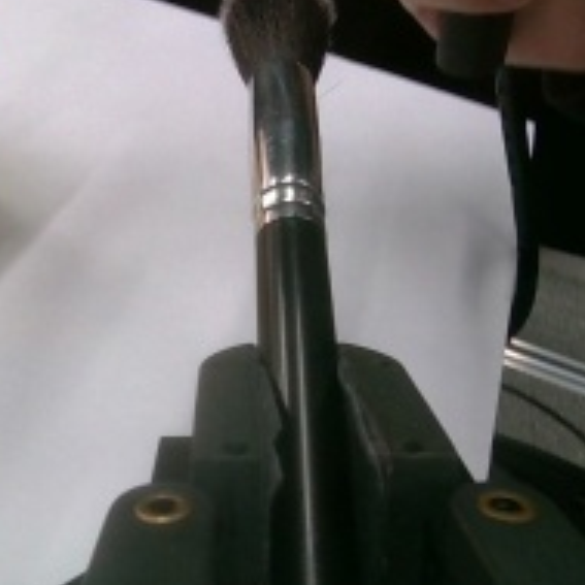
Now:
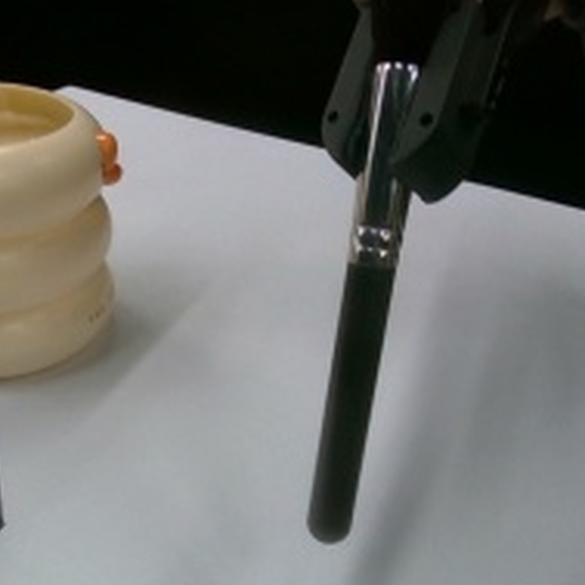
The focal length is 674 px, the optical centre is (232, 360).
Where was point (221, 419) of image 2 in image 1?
[100, 328]
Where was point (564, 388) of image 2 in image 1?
[437, 292]
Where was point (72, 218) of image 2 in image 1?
out of view
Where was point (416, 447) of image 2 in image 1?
hidden
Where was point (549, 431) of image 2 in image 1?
[420, 336]
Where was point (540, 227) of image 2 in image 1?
[428, 120]
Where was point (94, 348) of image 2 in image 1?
out of view
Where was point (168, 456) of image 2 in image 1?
[45, 370]
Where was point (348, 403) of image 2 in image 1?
moved
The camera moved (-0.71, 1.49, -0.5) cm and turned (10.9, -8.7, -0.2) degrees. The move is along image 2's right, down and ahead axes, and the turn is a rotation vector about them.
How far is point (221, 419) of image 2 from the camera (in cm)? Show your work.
Same point in image 1: (100, 328)
Lens distortion: small
Corrected for the turn = (100, 328) rotated by (-10.9, 8.7, 0.2) degrees = (203, 456)
Disparity in y = 456 - 419 = 37 px
Pixels from centre = 456 - 360 = 96 px
Depth = (focal length * move down - pixels from centre * move ahead) / disparity = (674 * 1.49 - 96 * (-0.5)) / 37 = (1004.26 - (-48)) / 37 = 1052.26 / 37 = 28.4 cm
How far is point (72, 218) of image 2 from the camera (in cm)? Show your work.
Same point in image 1: out of view, so can't triangulate
Estimated depth ~ 26.6 cm
